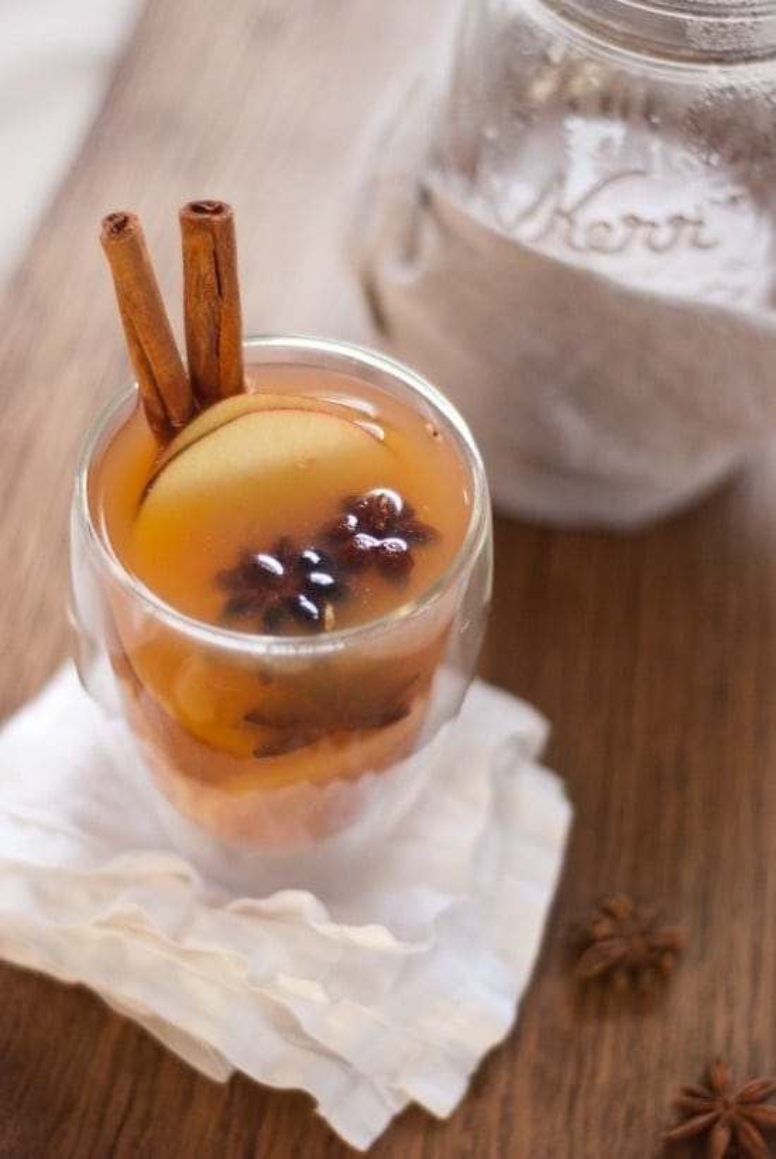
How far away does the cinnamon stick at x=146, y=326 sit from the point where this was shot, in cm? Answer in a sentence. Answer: The cinnamon stick at x=146, y=326 lies at roughly 44.0 centimeters from the camera.
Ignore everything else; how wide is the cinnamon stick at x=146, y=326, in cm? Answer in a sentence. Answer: Edge to edge, the cinnamon stick at x=146, y=326 spans 0.9 centimeters.
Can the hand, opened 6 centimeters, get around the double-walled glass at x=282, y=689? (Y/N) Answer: N.
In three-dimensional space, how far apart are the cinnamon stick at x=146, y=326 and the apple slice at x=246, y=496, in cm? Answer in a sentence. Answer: The Euclidean distance from the cinnamon stick at x=146, y=326 to the apple slice at x=246, y=496 measures 3.9 centimeters.
